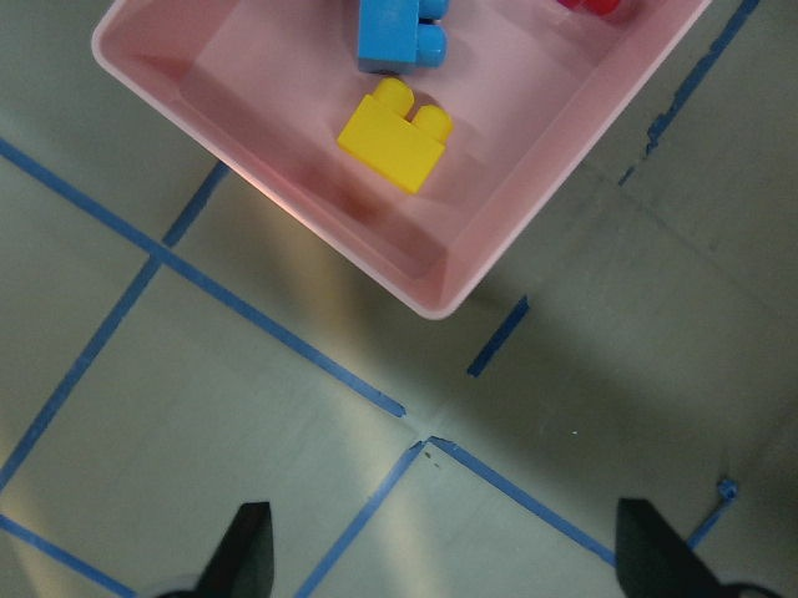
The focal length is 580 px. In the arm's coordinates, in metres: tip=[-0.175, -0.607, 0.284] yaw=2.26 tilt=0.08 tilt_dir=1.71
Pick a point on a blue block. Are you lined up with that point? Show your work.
Blue block: at (397, 42)
Spot straight below the gripper: (394, 322)
Gap right in the image ≈ 0.002 m
Gap up in the image ≈ 0.191 m
Image right, in the arm's axes = (cos(yaw), sin(yaw)) = (cos(2.26), sin(2.26)) = (-0.636, 0.772)
Image up, in the arm's axes = (-sin(yaw), cos(yaw)) = (-0.772, -0.636)
Move = gap right · image right + gap up · image up = 0.002 · (-0.636, 0.772) + 0.191 · (-0.772, -0.636) = (-0.149, -0.120) m
Target = tip + move = (-0.175, -0.607) + (-0.149, -0.120) = (-0.324, -0.727) m
Length of the move = √((-0.149)² + (-0.120)²) = 0.191 m
Lined up (within 0.02 m)? 0.191 ≥ 0.02, so no
